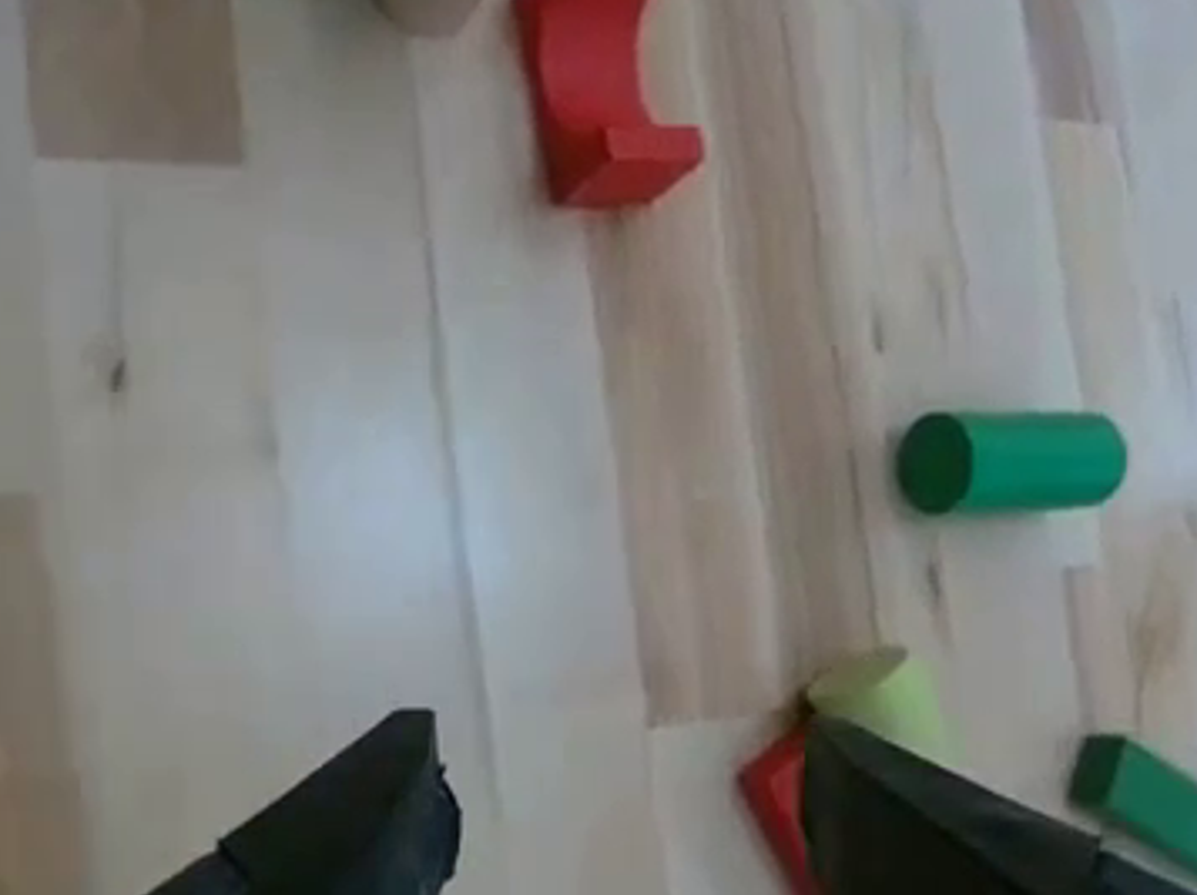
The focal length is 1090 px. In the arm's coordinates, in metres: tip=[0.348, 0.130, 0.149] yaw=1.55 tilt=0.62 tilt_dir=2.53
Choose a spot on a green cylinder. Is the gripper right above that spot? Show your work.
Green cylinder: pixel (984, 460)
Going straight down, the gripper lands at: (326, 740)
Error right in the picture ≈ 0.175 m
Error up in the picture ≈ 0.077 m
Picture right, in the arm's axes = (cos(yaw), sin(yaw)) = (cos(1.55), sin(1.55)) = (0.021, 1.000)
Picture up, in the arm's axes = (-sin(yaw), cos(yaw)) = (-1.000, 0.021)
Move = error right × picture right + error up × picture up = 0.175 × (0.021, 1.000) + 0.077 × (-1.000, 0.021) = (-0.073, 0.177) m
New position = tip + move = (0.348, 0.130) + (-0.073, 0.177) = (0.275, 0.307) m
Length of the move = √((-0.073)² + 0.177²) = 0.191 m
Lined up (within 0.02 m)? 0.191 ≥ 0.02, so no
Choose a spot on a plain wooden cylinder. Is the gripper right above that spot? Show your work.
Plain wooden cylinder: pixel (424, 15)
Going straight down, the gripper lands at: (326, 740)
Error right in the picture ≈ 0.016 m
Error up in the picture ≈ 0.178 m
Picture right, in the arm's axes = (cos(yaw), sin(yaw)) = (cos(1.55), sin(1.55)) = (0.021, 1.000)
Picture up, in the arm's axes = (-sin(yaw), cos(yaw)) = (-1.000, 0.021)
Move = error right × picture right + error up × picture up = 0.016 × (0.021, 1.000) + 0.178 × (-1.000, 0.021) = (-0.178, 0.020) m
New position = tip + move = (0.348, 0.130) + (-0.178, 0.020) = (0.170, 0.150) m
Length of the move = √((-0.178)² + 0.020²) = 0.179 m
Lined up (within 0.02 m)? 0.179 ≥ 0.02, so no
